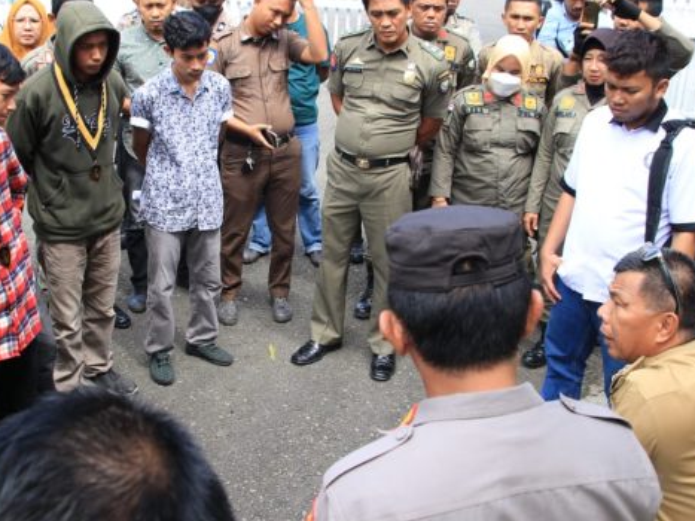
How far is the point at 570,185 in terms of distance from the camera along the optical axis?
3657 mm

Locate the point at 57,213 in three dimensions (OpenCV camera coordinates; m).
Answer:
(-1.31, -0.21, 3.63)

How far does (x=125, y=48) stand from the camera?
4.96 metres

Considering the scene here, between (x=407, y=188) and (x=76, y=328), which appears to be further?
(x=407, y=188)

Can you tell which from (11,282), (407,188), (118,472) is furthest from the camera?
(407,188)

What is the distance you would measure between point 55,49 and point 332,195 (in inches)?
66.1

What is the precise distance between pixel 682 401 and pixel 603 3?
2.93 meters

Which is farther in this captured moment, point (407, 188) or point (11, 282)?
point (407, 188)

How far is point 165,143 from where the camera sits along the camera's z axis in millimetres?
4107

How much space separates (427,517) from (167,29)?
3177mm

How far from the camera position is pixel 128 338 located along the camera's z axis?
4784mm

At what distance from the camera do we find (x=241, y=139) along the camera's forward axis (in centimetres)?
476

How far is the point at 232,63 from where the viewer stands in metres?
4.76

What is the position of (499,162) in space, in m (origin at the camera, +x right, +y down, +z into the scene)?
(0.84, -0.54, 4.59)

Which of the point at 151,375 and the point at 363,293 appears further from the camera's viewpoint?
the point at 363,293

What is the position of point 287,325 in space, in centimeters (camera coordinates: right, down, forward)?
(-37, 40, 506)

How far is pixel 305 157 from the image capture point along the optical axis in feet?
18.5

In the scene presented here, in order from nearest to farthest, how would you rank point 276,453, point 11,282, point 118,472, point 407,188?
point 118,472 → point 11,282 → point 276,453 → point 407,188

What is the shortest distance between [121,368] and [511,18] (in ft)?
10.8

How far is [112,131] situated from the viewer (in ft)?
12.6

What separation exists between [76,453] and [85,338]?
330 centimetres

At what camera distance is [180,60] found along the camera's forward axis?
4.00 m

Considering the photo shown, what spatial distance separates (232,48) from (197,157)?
3.03ft
